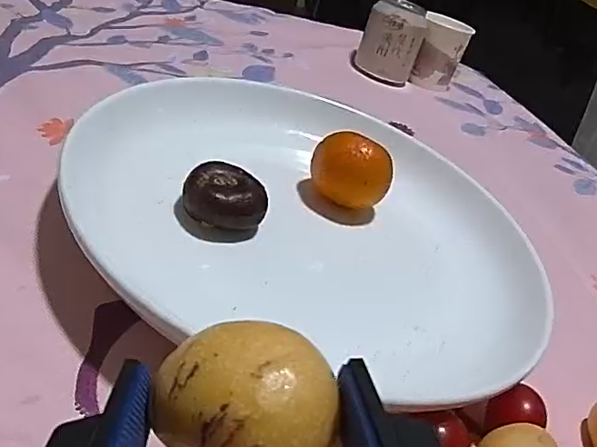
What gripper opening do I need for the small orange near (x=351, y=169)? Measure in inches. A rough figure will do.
Width-wise, the small orange near (x=351, y=169) comes in at 2 in.

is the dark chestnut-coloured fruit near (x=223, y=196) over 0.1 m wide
no

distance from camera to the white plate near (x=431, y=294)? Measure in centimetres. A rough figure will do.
From the lens, the white plate near (x=431, y=294) is about 28 cm away.

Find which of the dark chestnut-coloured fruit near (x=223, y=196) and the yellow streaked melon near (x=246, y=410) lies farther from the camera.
Ranking the dark chestnut-coloured fruit near (x=223, y=196) and the yellow streaked melon near (x=246, y=410) by depth, the farther comes out as the dark chestnut-coloured fruit.

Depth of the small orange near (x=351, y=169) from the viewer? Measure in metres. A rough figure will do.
Measured from the camera, the small orange near (x=351, y=169) is 0.30 m away.

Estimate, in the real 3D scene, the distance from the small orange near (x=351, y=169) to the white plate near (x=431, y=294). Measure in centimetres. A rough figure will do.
Taking depth into account, the small orange near (x=351, y=169) and the white plate near (x=431, y=294) are 8 cm apart.

